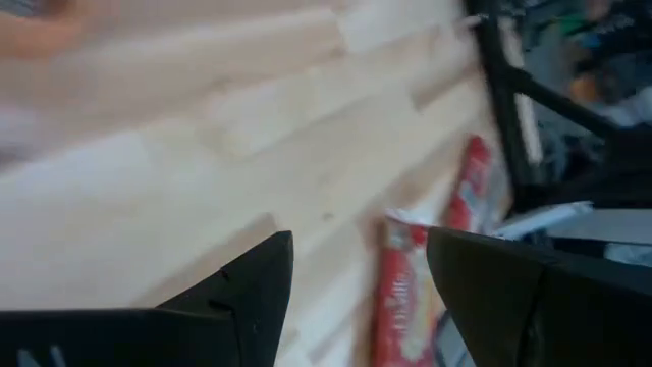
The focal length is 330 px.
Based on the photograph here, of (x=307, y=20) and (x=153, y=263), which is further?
(x=307, y=20)

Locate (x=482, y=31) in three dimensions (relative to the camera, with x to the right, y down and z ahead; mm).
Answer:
(248, -252, 529)

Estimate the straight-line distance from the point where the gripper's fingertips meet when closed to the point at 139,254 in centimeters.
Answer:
15.3

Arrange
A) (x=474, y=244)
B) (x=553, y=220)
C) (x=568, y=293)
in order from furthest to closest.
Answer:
(x=553, y=220)
(x=474, y=244)
(x=568, y=293)

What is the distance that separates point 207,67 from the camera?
236mm

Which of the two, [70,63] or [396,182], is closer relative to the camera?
[70,63]

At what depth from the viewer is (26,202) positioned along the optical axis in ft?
0.530

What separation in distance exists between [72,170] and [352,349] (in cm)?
28.0

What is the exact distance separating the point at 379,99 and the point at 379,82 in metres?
0.021

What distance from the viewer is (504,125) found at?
594mm

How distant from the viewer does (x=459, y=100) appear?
20.64 inches

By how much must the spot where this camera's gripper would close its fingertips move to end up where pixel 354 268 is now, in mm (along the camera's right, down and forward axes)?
(15, 64, 224)

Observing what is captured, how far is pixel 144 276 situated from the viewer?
0.649ft

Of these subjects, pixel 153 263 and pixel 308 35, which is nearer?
pixel 153 263

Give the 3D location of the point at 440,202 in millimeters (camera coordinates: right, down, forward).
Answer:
(156, 22, 461)

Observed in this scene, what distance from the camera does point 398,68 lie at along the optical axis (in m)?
0.416

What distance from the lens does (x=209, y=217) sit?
22.9cm

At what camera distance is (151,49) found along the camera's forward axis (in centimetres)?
20.9

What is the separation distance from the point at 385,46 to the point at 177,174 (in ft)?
0.981

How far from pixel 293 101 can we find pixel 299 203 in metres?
0.091

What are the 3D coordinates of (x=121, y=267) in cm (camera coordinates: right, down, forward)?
(-12.0, 4.7, 19.0)

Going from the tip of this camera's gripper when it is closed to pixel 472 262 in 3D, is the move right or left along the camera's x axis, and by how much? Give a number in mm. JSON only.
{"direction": "right", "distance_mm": 23}

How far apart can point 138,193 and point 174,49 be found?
0.099 meters

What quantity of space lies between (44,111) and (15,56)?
2.8 centimetres

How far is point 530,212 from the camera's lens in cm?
62.1

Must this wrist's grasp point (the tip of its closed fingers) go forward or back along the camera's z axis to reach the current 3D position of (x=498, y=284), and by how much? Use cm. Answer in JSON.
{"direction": "back", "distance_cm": 4.4}

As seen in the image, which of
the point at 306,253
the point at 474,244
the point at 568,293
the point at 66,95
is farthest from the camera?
the point at 306,253
